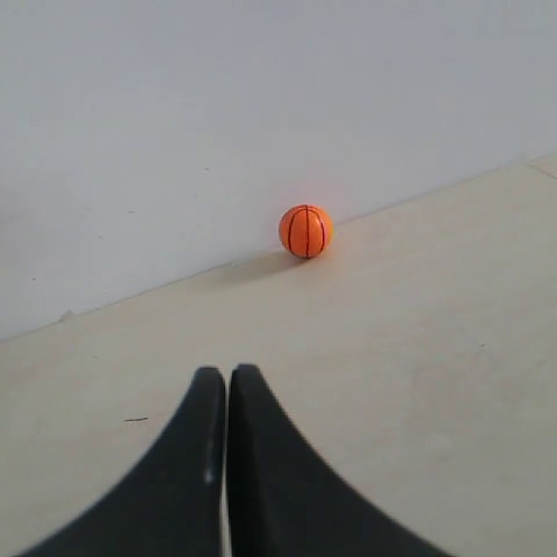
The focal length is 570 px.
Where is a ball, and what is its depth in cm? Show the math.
Pixel: (305, 226)
Edge pixels: (287, 211), (325, 249)
Size in the image = √((325 − 287)² + (249 − 211)²) = 54 px
Physical size ≈ 6.2 cm
Distance from the camera = focal length × physical size / size in the image = 570 × 6.2 / 54 = 65.4 cm
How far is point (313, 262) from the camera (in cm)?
64.6
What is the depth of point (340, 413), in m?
0.425
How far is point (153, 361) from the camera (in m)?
0.577
